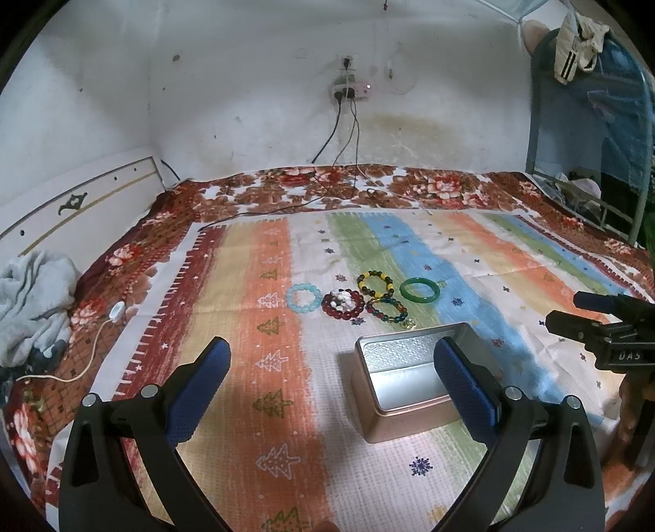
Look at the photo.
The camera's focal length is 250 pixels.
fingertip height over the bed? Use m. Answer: 0.159 meters
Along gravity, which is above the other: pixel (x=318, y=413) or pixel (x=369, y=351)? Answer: Pixel (x=369, y=351)
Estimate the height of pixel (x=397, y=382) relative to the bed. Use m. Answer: 0.020 meters
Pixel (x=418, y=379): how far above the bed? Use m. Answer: 0.019 meters
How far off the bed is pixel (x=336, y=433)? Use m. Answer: 0.000 meters
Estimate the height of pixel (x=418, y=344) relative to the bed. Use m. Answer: 0.045 meters
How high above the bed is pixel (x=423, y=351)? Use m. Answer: 0.031 meters
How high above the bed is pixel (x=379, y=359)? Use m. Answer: 0.032 meters
